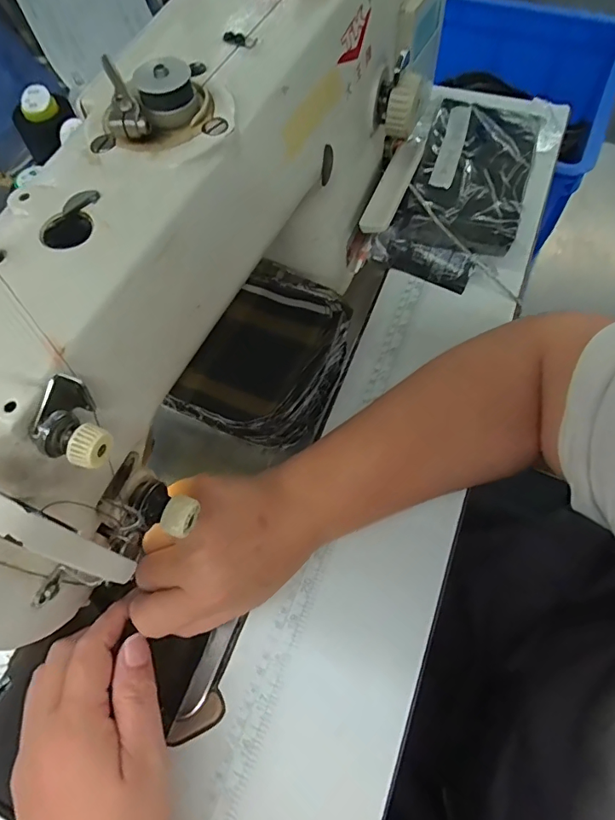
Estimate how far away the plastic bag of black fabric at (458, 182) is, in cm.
44.2
